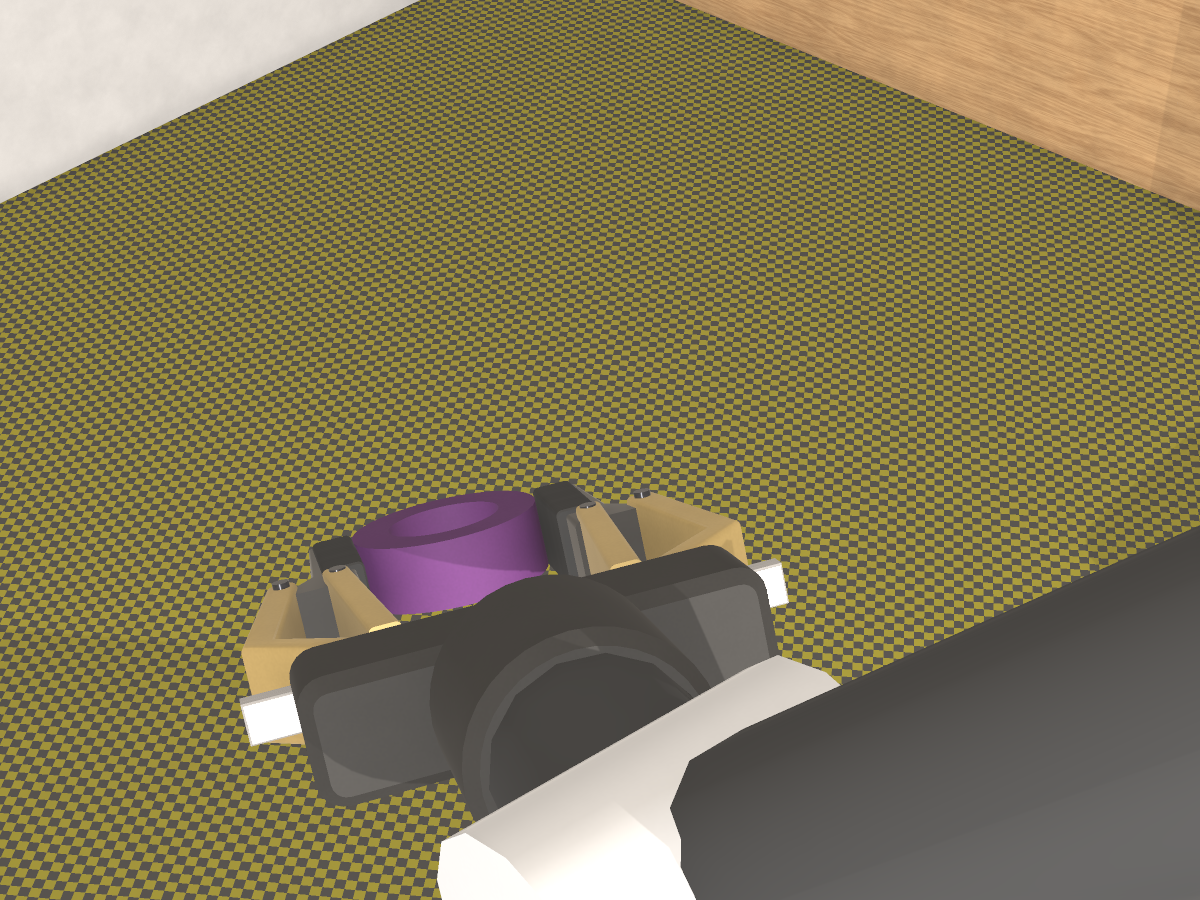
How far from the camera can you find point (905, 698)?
266mm

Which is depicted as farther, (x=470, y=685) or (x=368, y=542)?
(x=368, y=542)

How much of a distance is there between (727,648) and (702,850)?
0.508 feet

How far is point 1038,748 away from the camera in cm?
24.5

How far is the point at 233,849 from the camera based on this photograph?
2020 millimetres

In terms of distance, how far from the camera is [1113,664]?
0.239 meters

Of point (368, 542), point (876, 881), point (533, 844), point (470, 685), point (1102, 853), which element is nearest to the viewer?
point (1102, 853)

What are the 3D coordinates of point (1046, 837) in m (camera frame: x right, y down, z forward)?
(0.055, 0.048, 0.246)

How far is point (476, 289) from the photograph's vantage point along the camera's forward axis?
276.8 centimetres

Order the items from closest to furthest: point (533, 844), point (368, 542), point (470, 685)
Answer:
point (533, 844), point (470, 685), point (368, 542)

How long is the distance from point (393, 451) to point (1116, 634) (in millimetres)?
2283

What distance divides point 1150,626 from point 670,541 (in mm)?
281

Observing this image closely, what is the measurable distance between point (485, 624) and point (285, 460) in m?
2.117

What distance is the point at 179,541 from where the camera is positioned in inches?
93.71

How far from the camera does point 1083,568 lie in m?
2.309

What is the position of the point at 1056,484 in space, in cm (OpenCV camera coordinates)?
(55.3, 4.2, 242.4)

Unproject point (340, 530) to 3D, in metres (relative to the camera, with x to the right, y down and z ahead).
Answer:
(-0.310, 0.096, 2.389)

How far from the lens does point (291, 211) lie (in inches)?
115.39

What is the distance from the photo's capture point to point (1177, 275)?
9.042ft

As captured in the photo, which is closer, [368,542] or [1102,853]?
[1102,853]

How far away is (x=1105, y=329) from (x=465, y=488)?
0.890 metres

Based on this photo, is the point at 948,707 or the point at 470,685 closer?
the point at 948,707
